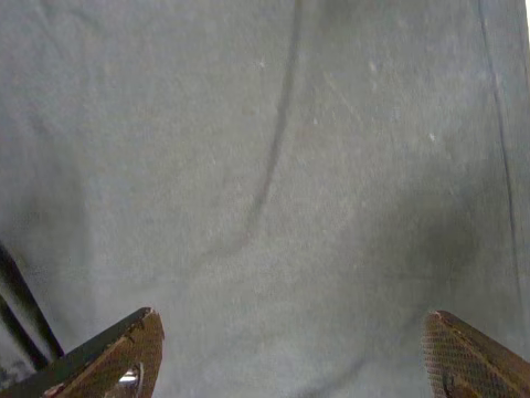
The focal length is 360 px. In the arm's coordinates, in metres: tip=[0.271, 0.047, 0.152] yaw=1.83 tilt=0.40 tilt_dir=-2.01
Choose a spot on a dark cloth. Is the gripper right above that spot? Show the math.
Dark cloth: pixel (244, 165)
Spot straight below the gripper: (366, 209)
Error right in the picture ≈ -0.093 m
Error up in the picture ≈ 0.027 m
Picture right, in the arm's axes = (cos(yaw), sin(yaw)) = (cos(1.83), sin(1.83)) = (-0.256, 0.967)
Picture up, in the arm's axes = (-sin(yaw), cos(yaw)) = (-0.967, -0.256)
Move = error right × picture right + error up × picture up = -0.093 × (-0.256, 0.967) + 0.027 × (-0.967, -0.256) = (-0.002, -0.097) m
New position = tip + move = (0.271, 0.047) + (-0.002, -0.097) = (0.269, -0.050) m
Distance to move = √((-0.002)² + (-0.097)²) = 0.097 m
Lined up (within 0.02 m)? 0.097 ≥ 0.02, so no
